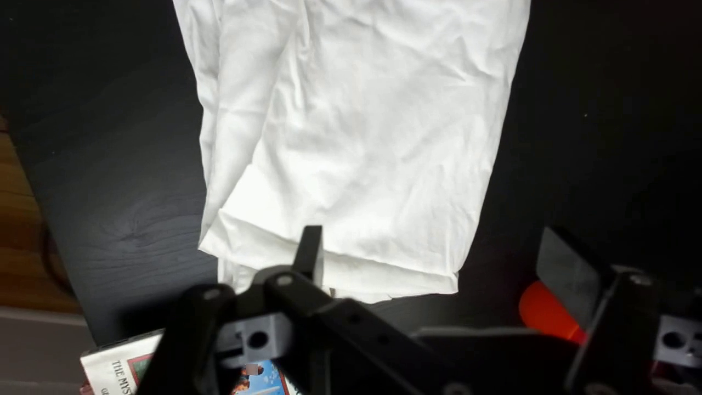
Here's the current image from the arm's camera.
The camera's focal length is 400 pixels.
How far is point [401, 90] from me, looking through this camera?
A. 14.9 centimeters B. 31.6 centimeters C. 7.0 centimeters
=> B.
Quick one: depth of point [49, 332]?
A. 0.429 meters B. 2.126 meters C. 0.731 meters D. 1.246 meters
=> C.
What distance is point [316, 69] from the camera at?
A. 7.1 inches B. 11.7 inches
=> B.
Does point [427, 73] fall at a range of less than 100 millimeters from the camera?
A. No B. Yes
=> A.
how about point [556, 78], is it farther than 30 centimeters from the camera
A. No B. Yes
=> B.
